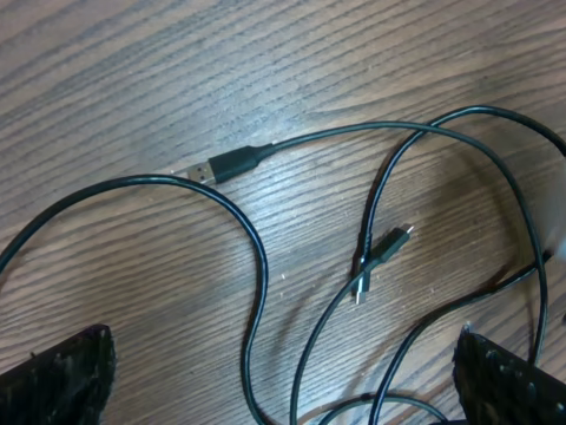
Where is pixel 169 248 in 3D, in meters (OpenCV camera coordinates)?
(-0.064, 0.020, 0.216)

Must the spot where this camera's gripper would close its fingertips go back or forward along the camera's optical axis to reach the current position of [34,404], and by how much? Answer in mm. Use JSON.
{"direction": "back", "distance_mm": 29}

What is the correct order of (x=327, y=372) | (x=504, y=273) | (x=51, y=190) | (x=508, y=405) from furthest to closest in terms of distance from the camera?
(x=504, y=273) > (x=327, y=372) > (x=51, y=190) > (x=508, y=405)

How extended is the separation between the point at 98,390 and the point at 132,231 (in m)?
0.135

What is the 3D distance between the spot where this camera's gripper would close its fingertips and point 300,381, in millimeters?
129

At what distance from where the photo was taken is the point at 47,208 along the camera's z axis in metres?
0.205

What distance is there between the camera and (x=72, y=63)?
208 mm

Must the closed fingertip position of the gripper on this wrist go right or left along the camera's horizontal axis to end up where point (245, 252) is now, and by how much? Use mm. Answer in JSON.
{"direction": "left", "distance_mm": 23}

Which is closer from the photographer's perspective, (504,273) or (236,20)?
(236,20)

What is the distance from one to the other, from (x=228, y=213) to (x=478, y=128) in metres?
0.173

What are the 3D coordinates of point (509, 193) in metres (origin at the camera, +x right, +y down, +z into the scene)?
(0.153, -0.013, 0.254)

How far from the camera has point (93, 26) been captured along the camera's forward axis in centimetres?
20.9

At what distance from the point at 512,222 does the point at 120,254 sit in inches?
9.78

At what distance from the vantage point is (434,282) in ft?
0.803

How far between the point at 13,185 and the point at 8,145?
0.021 m

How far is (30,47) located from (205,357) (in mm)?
193

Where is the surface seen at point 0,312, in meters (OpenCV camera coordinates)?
(-0.148, 0.052, 0.202)

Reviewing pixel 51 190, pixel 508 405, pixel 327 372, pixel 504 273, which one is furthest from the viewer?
pixel 504 273

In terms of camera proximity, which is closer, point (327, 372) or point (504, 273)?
point (327, 372)

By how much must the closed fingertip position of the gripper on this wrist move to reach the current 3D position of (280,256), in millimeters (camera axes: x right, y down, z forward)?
(-3, -8, 132)

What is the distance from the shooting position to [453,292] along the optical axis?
24.7cm

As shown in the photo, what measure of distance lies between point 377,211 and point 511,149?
10.5 centimetres

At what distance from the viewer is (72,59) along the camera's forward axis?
0.681 feet

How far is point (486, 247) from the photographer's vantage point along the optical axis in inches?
9.89

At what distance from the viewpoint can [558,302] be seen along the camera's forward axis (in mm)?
261

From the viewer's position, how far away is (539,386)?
2.60 inches
